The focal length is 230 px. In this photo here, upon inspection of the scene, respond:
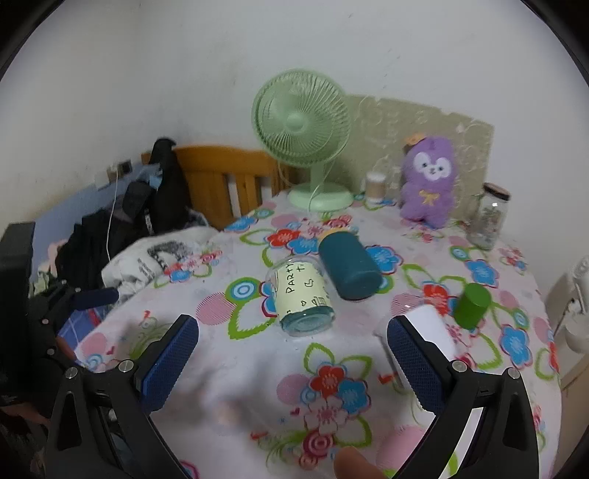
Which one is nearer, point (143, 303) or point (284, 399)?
point (284, 399)

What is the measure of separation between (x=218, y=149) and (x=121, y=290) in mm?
585

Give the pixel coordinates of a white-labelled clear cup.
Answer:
[429, 328]

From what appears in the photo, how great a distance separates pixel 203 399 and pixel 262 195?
71.7 centimetres

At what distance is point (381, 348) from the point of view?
23.5 cm

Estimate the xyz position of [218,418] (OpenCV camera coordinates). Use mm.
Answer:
(-74, 166, 172)

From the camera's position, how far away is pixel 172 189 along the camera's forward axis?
2.742 ft

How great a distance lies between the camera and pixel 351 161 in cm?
59.4

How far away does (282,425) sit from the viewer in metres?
0.170

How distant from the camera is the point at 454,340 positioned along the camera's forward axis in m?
0.225

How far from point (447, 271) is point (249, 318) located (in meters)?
0.343

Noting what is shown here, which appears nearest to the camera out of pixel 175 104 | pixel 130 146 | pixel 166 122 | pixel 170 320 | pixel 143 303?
pixel 170 320

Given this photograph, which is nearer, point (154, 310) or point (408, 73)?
point (154, 310)

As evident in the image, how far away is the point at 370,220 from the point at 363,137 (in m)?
0.243

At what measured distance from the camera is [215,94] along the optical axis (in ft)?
2.167

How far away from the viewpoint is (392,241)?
0.419m

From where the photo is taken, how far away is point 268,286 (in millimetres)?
331

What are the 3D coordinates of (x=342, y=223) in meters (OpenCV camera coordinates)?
(0.110, -0.063, 0.485)
